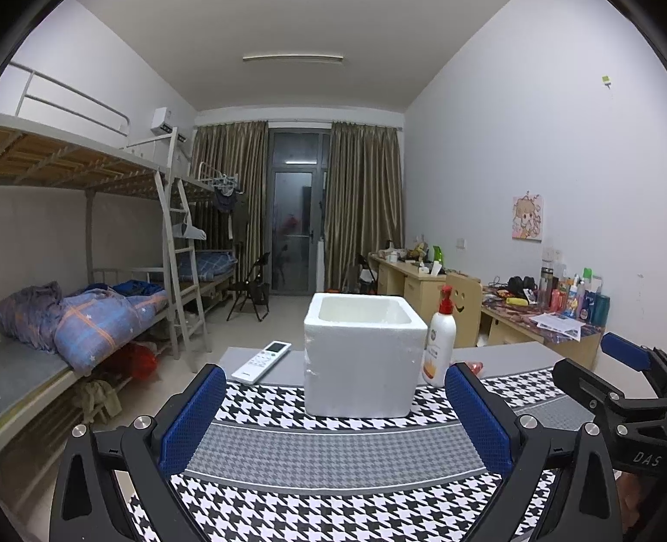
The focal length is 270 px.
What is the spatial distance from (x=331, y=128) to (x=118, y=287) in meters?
3.592

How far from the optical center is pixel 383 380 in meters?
0.363

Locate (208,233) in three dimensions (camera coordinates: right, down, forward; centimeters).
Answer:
(-191.6, -60.0, 373.4)

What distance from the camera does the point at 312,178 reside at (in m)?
3.999

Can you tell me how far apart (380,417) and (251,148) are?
4124 millimetres

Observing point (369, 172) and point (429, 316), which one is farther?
point (369, 172)

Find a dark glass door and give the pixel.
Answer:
[294, 228]

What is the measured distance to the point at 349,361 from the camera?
1.177 feet

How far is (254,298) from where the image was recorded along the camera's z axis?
3.362 metres

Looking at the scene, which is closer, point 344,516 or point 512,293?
point 344,516

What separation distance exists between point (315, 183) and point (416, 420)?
13.072 ft

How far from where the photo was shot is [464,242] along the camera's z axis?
7.460 feet

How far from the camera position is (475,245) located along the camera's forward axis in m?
2.084

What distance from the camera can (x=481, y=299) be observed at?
1.114 m

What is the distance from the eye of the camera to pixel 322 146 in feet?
12.852

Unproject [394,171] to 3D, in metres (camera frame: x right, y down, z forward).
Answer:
(0.946, -1.563, 3.881)

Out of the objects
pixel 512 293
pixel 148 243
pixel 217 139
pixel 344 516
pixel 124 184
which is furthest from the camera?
pixel 217 139

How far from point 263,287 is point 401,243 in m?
2.139

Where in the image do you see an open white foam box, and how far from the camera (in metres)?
(361, 354), 0.357 metres
